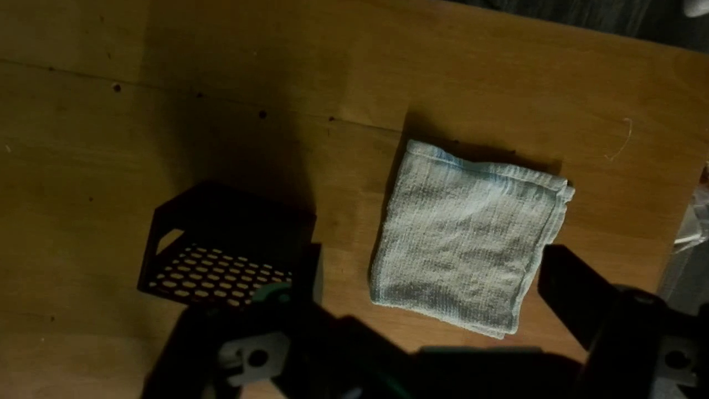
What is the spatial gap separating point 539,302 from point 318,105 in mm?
373

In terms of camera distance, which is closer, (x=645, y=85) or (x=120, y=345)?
(x=645, y=85)

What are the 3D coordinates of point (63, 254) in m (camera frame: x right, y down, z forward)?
(-0.353, 0.063, 0.491)

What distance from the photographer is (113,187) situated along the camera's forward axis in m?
0.472

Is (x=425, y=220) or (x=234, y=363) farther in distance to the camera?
(x=425, y=220)

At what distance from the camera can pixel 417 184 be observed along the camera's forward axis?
18.09 inches

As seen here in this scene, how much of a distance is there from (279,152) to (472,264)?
0.266 m

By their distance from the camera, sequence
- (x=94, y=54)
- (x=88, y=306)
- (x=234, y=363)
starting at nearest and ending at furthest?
(x=234, y=363) → (x=94, y=54) → (x=88, y=306)

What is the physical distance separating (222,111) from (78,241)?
23.9 centimetres

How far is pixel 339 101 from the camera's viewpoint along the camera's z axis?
1.489ft

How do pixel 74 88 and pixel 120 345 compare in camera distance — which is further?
pixel 120 345

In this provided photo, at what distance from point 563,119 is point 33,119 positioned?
1.948 feet

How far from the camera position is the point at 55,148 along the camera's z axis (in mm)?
459

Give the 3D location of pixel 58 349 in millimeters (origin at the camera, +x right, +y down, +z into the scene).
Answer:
(-384, 190, 525)

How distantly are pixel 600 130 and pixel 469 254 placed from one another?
207mm

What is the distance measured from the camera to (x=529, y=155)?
1.554 ft

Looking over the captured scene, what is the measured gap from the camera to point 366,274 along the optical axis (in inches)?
20.03

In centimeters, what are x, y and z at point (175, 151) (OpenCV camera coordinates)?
(-20.6, -5.8, 46.3)

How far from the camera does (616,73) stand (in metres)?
0.451

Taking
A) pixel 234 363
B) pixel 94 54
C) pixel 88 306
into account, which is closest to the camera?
pixel 234 363

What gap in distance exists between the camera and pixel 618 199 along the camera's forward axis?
0.490 m

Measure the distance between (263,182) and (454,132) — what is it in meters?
0.229

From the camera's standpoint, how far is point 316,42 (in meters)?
0.438
